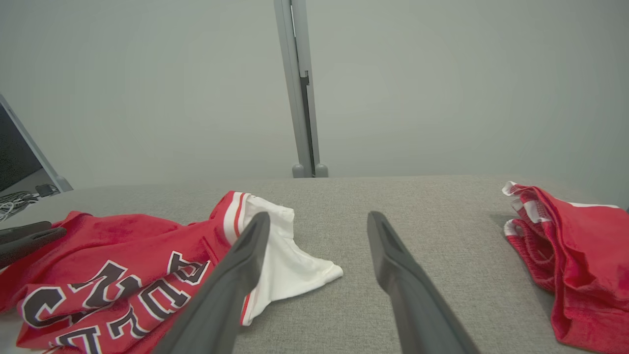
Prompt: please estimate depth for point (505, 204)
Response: The estimated depth of point (505, 204) from the camera is 320 mm.

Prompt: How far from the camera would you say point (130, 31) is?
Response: The z-distance from the camera to point (130, 31) is 614 mm.

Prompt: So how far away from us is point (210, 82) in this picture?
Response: The camera is separated from point (210, 82) by 665 mm.

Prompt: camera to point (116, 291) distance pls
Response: Along the camera's viewing axis, point (116, 291) is 198 mm out.

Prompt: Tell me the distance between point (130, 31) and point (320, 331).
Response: Taking depth into account, point (130, 31) and point (320, 331) are 833 mm apart.

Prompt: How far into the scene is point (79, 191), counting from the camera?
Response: In this image, the depth of point (79, 191) is roughly 513 mm.

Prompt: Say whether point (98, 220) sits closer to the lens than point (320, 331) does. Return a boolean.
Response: False

